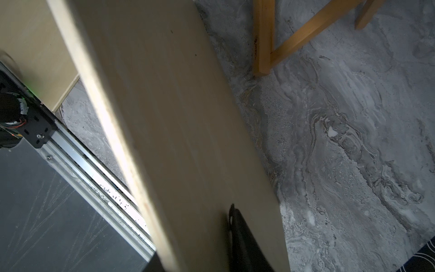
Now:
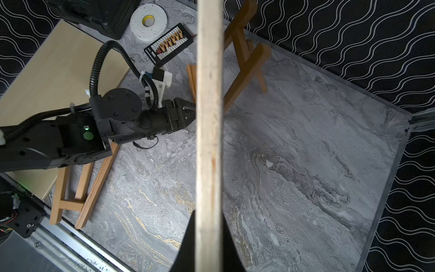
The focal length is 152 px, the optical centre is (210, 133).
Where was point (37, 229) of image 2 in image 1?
[48, 142]
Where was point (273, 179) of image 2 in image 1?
[330, 153]
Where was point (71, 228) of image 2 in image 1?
[84, 150]
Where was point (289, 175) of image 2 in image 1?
[353, 153]
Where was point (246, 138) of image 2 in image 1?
[311, 92]
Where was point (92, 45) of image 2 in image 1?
out of view
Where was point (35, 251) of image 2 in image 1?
[47, 164]
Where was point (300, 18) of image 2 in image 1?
out of view
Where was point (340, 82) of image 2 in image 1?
out of view
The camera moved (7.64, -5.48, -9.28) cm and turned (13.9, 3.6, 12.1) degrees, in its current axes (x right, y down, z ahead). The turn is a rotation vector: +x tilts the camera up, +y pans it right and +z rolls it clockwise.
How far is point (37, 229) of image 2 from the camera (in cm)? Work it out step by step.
Match in image 1: (48, 142)
Lens distortion: small, but non-square pixels can throw off triangulation
Depth ≈ 40.6 cm
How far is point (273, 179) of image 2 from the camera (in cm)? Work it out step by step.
Match in image 1: (330, 153)
Lens distortion: small
Without the rotation = (330, 153) rotated by (-13.9, -3.6, -12.1) degrees = (325, 165)
Disparity in x = 325 - 273 = 52 px
Pixels from centre = 325 - 210 = 115 px
Depth = (focal length · move right - pixels from centre · move ahead) / disparity = (152 · 7.64 - 115 · (-9.28)) / 52 = (1161.28 - (-1067.2)) / 52 = 2228.48 / 52 = 42.9 cm
